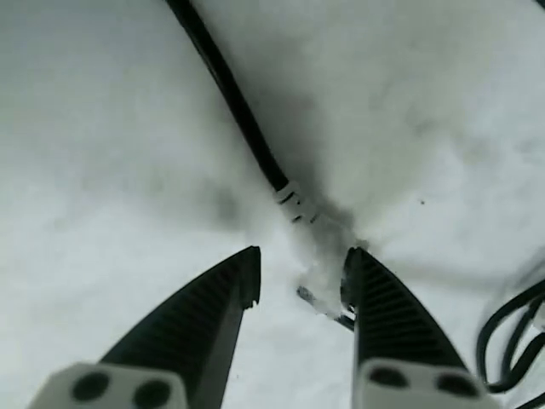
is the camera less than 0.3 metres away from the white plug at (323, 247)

Yes.

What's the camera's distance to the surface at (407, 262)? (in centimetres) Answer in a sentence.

Measured from the camera, the surface at (407, 262) is 16.7 centimetres away.

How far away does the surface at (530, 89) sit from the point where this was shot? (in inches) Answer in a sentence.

The distance from the camera to the surface at (530, 89) is 5.6 inches.

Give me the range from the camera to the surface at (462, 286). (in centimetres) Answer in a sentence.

From the lens, the surface at (462, 286) is about 18.6 centimetres away.

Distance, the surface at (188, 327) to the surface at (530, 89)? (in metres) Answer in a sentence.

Measured in 3D, the distance from the surface at (188, 327) to the surface at (530, 89) is 0.144 metres.

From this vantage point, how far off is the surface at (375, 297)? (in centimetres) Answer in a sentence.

The z-distance from the camera to the surface at (375, 297) is 10.5 centimetres.

